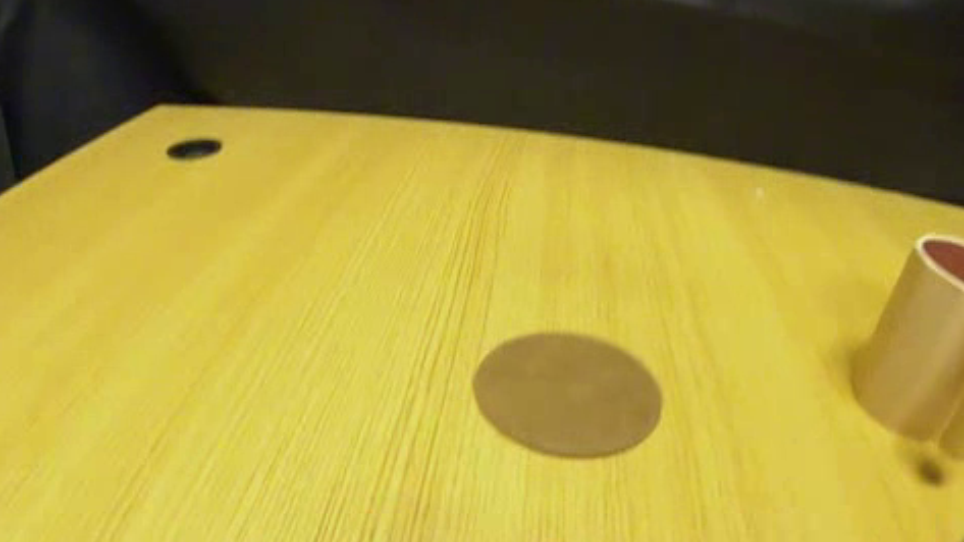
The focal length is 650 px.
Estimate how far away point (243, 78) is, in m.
0.588
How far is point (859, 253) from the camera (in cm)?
50.2
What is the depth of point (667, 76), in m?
0.583
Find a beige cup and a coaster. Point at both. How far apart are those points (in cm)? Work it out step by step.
Beige cup: pixel (946, 355), depth ~ 28.6 cm
Coaster: pixel (567, 390), depth ~ 31.8 cm
Offset in the image plane ~ 19.5 cm
Depth offset = 31.8 - 28.6 = 3.2 cm
Distance = sqrt(offset in the image plane**2 + depth offset**2) = sqrt(19.5**2 + 3.2**2) = 19.8 cm
